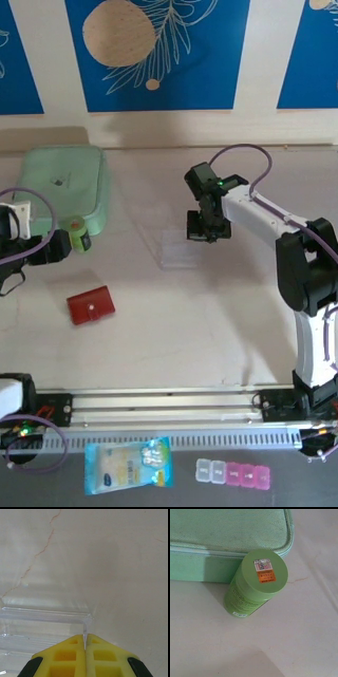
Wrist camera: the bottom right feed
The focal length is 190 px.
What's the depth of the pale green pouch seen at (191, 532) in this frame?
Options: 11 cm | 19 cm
19 cm
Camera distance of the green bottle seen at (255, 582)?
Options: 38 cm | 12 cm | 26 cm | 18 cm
18 cm
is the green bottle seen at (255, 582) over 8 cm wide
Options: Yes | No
No
